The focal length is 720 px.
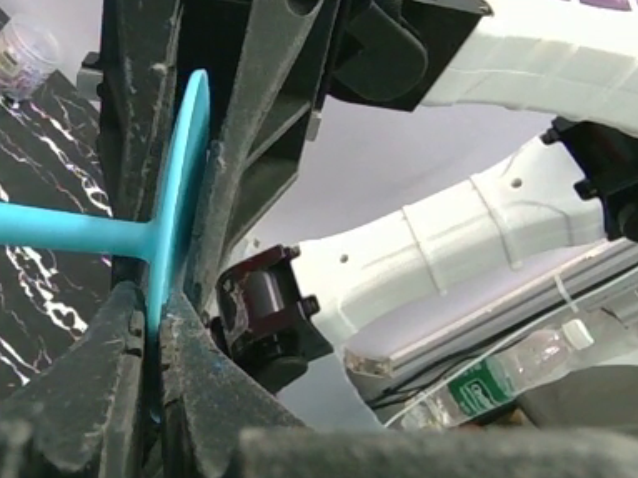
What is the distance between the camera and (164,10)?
0.556ft

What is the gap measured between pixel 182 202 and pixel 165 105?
0.036m

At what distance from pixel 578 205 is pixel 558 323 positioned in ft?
1.397

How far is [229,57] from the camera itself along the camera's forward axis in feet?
0.640

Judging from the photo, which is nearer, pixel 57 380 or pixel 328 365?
pixel 57 380

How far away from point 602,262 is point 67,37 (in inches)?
24.16

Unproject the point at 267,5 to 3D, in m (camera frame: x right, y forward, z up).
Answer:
(-0.013, 0.172, 0.056)

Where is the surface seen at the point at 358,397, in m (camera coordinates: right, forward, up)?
(0.040, 0.832, -0.175)

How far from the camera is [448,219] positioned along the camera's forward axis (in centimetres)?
50.8

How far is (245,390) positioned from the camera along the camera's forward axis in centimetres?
9.1

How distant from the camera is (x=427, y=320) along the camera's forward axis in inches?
34.93

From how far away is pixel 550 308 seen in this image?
2.796ft

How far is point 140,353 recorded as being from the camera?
108 mm

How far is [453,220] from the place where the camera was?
0.506 meters

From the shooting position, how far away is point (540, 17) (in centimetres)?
35.6

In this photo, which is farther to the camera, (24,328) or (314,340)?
(314,340)

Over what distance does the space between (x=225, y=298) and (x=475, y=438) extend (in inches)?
19.84

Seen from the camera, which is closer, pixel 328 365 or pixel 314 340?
pixel 314 340

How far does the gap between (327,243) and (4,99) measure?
0.322 metres

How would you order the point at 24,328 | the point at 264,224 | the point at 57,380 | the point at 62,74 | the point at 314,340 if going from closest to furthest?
the point at 57,380, the point at 24,328, the point at 314,340, the point at 62,74, the point at 264,224

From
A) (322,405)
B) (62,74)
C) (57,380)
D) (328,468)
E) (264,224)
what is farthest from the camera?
(264,224)

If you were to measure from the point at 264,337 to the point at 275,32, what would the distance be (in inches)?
14.10

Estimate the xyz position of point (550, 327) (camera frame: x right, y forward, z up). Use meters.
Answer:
(0.253, 0.888, -0.099)
